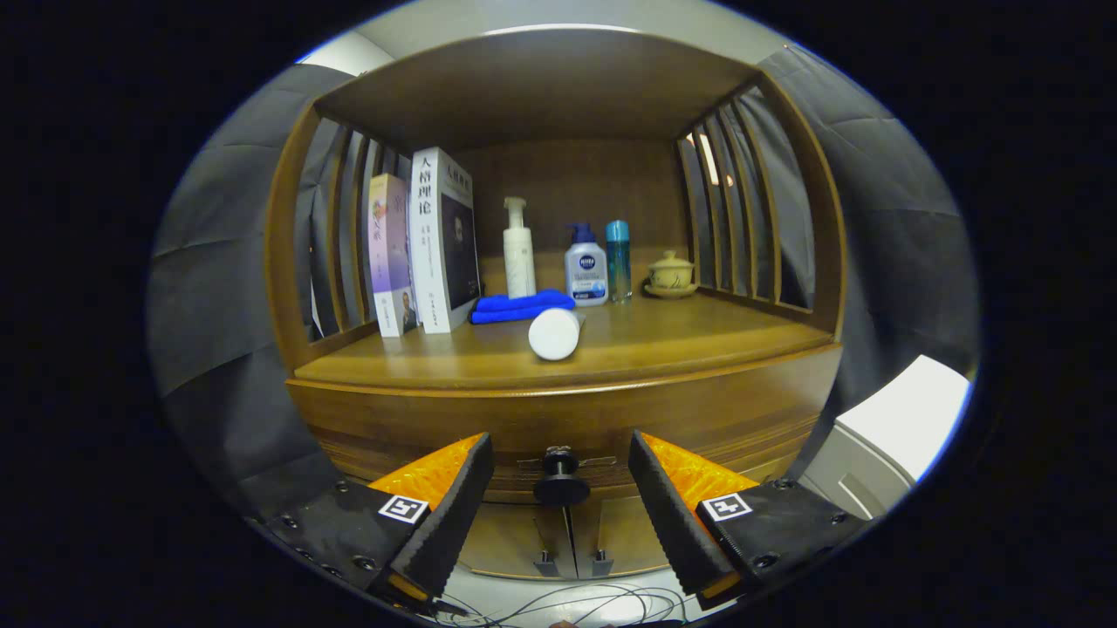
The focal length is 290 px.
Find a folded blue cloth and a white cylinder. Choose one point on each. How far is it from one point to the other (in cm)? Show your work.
Folded blue cloth: at (520, 306), depth ≈ 35.9 cm
White cylinder: at (555, 333), depth ≈ 20.4 cm
Difference across the image ≈ 6.1 cm
Depth difference = 35.9 − 20.4 = 15.5 cm
Distance = √(difference across the image² + depth difference²) = √(6.1² + 15.5²) = 16.7 cm
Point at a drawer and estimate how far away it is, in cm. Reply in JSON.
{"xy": [419, 432], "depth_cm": 18.4}
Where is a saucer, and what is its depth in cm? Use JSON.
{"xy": [670, 292], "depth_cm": 42.1}
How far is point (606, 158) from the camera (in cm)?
45.9
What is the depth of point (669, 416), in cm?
18.7
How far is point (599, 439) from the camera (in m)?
0.189
